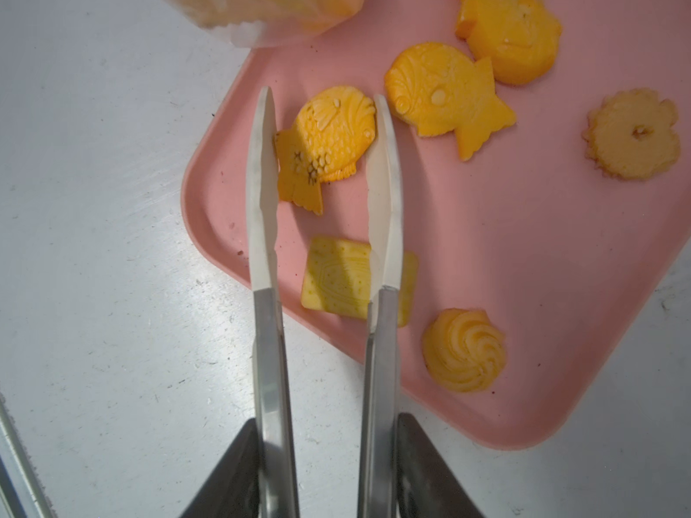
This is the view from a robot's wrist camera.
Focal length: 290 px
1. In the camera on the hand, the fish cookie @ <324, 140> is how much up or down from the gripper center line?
3.0 inches up.
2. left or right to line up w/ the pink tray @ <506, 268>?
Right.
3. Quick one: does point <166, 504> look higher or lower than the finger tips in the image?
Lower.
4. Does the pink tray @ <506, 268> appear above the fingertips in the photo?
Yes.
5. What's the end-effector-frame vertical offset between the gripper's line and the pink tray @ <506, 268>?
0.8 inches up.
